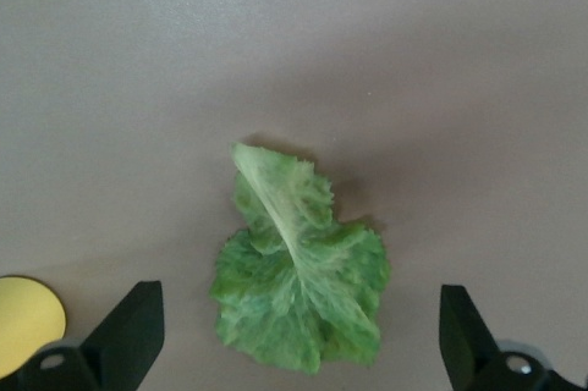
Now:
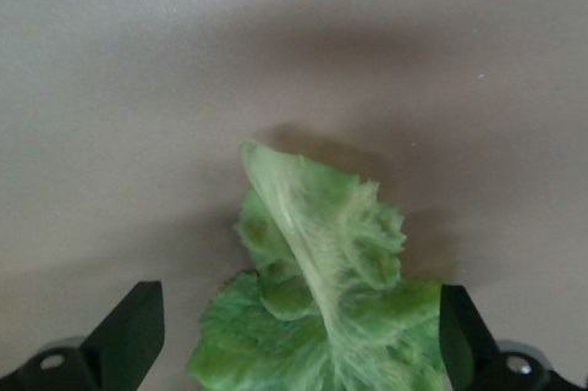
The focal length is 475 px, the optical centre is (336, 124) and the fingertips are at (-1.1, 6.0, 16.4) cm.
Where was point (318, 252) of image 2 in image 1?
[279, 204]
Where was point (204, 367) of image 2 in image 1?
[219, 290]
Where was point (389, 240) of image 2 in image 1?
[323, 196]
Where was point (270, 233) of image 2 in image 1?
[252, 200]
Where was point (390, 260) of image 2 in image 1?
[326, 210]
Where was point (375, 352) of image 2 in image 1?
[327, 274]
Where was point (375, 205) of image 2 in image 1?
[313, 176]
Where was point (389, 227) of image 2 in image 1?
[322, 189]
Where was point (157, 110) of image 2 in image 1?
[179, 131]
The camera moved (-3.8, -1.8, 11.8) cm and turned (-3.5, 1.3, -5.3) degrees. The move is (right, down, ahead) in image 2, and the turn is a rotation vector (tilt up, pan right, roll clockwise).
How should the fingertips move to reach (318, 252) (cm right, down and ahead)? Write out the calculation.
Same point in image 1: (279, 204)
Lens distortion: small
Without the rotation = (279, 204) rotated by (3.5, -1.3, 5.3) degrees = (263, 169)
Shift in y = 169 - 252 = -83 px
Pixels from centre = 169 - 124 = 45 px
Depth = (focal length * move down - pixels from centre * move ahead) / shift = (475 * (-1.8) - 45 * 11.8) / (-83) = (-855 - 531) / (-83) = -1386 / (-83) = 16.7 cm
Right of the camera = (x - centre x) * depth / focal length = (318 - 336) * 16.7 / 475 = -0.6 cm
Down from the camera = (y - centre y) * depth / focal length = (252 - 124) * 16.7 / 475 = 4.5 cm
Offset = (right, down, depth) - fingertips = (-0.6, 4.5, 16.7) - (-1.1, 6.0, 16.4) = (0.5, -1.5, 0.3) cm
Between the fingers? maybe
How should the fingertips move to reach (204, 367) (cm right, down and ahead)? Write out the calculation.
Same point in image 1: (219, 290)
Lens distortion: small
Without the rotation = (219, 290) rotated by (3.5, -1.3, 5.3) degrees = (196, 247)
Shift in y = 247 - 367 = -120 px
Pixels from centre = 247 - 124 = 123 px
Depth = (focal length * move down - pixels from centre * move ahead) / shift = (475 * (-1.8) - 123 * 11.8) / (-120) = (-855 - 1451.4) / (-120) = -2306.4 / (-120) = 19.2 cm
Right of the camera = (x - centre x) * depth / focal length = (204 - 336) * 19.2 / 475 = -5.3 cm
Down from the camera = (y - centre y) * depth / focal length = (367 - 124) * 19.2 / 475 = 9.8 cm
Offset = (right, down, depth) - fingertips = (-5.3, 9.8, 19.2) - (-1.1, 6.0, 16.4) = (-4.2, 3.8, 2.8) cm
Between the fingers? no
